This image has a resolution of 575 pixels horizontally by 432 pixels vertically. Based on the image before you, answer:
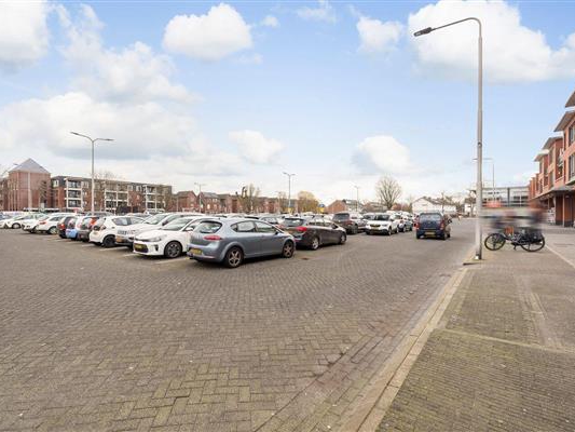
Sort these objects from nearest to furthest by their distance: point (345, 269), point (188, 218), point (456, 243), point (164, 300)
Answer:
1. point (164, 300)
2. point (345, 269)
3. point (188, 218)
4. point (456, 243)

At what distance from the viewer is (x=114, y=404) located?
10.1 feet

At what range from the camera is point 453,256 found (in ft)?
43.6

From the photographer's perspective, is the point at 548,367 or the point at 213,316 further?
the point at 213,316

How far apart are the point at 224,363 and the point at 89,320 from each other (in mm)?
2757

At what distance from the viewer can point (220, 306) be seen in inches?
240

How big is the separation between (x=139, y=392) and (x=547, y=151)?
188 ft

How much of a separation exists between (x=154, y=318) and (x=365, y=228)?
2114 cm

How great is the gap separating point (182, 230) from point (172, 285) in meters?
5.26

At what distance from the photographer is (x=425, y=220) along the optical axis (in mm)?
20408

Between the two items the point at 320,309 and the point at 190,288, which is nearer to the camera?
the point at 320,309

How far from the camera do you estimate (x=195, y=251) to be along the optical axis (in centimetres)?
1028

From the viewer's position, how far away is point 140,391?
3.28m

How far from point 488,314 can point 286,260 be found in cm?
693

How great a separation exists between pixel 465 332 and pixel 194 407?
3.64 m

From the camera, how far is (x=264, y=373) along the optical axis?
3657mm

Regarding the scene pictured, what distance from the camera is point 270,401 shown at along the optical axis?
3150 millimetres

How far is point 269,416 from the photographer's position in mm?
2933

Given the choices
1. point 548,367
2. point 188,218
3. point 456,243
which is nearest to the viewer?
point 548,367

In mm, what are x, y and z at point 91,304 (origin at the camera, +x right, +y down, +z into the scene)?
(-3519, 1580, 6202)

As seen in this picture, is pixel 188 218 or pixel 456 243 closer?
pixel 188 218

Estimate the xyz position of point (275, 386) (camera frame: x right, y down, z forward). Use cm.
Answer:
(-12, 167, 340)

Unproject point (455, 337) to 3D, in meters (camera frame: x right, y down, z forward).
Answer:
(2.17, 1.57, 4.51)
